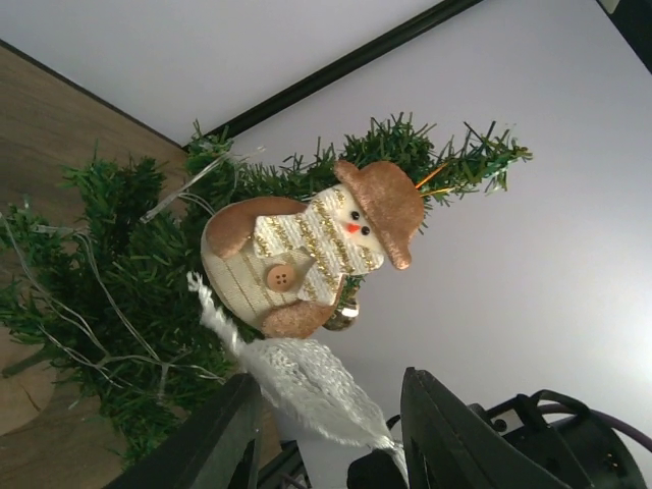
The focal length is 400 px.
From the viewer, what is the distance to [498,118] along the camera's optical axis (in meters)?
0.822

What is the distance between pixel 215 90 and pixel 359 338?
0.620m

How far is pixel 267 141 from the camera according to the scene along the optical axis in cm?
97.7

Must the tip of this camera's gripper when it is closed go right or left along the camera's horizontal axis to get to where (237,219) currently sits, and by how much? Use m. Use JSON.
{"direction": "left", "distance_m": 0.046}

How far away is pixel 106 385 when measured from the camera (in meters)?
0.281

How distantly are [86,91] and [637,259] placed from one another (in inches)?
41.34

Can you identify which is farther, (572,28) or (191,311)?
(572,28)

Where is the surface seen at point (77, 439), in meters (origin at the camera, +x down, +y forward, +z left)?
(0.206, 0.425, 0.272)

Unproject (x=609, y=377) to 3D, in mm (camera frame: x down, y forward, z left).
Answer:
(231, 704, -499)

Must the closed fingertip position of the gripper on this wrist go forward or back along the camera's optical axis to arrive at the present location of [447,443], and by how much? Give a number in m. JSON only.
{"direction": "back", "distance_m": 0.033}

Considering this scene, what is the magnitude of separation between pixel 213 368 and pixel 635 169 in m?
0.821

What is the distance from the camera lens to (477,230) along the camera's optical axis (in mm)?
807

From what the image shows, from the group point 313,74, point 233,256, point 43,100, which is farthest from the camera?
point 313,74

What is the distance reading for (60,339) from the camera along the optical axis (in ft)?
0.910

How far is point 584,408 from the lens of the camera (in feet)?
0.823

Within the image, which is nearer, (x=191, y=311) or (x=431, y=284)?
(x=191, y=311)

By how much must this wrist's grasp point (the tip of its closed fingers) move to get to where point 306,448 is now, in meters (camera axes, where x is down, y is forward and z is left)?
(0.392, 0.749, 0.052)

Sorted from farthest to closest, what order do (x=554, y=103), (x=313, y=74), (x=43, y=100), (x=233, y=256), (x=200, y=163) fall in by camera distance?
(x=313, y=74), (x=554, y=103), (x=43, y=100), (x=200, y=163), (x=233, y=256)

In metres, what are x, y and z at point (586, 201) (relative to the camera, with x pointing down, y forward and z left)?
(-0.089, 0.751, -0.487)

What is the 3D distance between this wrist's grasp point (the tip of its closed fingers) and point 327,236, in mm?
119

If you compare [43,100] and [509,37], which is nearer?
[43,100]

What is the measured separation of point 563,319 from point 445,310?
0.702 feet

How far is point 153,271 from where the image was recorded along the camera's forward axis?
0.827 feet

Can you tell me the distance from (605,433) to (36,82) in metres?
0.792

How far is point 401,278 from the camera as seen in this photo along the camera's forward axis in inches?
33.05

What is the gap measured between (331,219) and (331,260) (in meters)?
0.022

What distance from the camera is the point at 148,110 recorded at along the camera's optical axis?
2.777 ft
